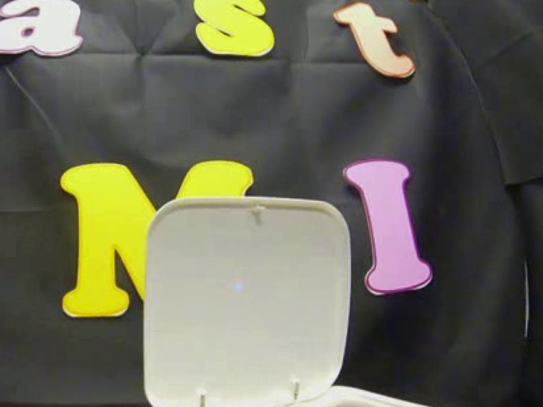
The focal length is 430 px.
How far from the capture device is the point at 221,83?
2.766 feet

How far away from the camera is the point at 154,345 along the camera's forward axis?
0.916ft

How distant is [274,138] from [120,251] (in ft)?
1.296

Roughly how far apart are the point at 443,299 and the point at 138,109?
744mm

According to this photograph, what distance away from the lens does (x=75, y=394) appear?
1.747 feet

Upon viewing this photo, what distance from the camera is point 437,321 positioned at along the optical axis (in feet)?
2.631

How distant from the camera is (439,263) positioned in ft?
2.750

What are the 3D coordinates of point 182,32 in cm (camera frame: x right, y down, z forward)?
(-16.1, -43.6, 86.0)

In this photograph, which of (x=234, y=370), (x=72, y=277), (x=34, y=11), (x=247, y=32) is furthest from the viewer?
(x=247, y=32)

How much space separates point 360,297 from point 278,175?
0.307 meters

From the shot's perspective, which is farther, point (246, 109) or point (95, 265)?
point (246, 109)

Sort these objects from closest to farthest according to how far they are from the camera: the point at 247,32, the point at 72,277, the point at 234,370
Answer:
the point at 234,370
the point at 72,277
the point at 247,32

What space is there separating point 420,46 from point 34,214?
3.356 ft

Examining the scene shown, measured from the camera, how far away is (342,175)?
848 mm

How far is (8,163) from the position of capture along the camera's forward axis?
629 mm

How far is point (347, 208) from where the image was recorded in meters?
0.827

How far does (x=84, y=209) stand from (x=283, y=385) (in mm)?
489

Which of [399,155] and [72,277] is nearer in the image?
[72,277]

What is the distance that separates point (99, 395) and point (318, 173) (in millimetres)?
607

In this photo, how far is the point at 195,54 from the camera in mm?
853

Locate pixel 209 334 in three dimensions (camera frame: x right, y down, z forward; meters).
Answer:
(-0.042, 0.110, 0.298)

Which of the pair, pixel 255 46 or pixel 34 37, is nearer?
pixel 34 37

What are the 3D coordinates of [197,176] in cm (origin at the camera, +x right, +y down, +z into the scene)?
(-13.0, -5.5, 74.4)
